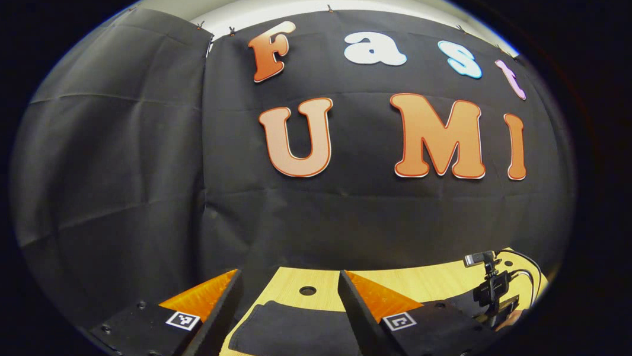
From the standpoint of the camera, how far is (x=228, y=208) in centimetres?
71.5

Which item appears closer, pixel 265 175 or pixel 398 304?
pixel 398 304

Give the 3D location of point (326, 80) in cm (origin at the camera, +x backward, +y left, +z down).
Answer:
(-60.6, -5.1, -40.1)

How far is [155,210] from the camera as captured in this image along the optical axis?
47.8 centimetres

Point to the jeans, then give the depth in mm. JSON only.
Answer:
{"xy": [297, 333], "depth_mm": 309}

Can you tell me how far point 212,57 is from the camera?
66.4 cm

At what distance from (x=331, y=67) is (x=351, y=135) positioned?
305 millimetres

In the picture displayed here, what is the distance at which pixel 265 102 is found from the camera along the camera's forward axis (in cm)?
69.3

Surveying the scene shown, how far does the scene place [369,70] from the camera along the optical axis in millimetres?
554

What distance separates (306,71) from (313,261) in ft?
2.768

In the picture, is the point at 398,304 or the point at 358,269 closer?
the point at 398,304

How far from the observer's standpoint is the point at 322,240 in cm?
67.6

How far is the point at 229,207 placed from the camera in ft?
2.345

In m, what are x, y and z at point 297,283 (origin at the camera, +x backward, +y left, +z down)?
(-0.558, 0.051, 0.412)

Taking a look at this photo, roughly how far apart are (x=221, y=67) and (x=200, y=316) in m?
0.993

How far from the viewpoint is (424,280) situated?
19.56 inches

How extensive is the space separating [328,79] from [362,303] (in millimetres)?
711

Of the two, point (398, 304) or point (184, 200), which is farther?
point (184, 200)
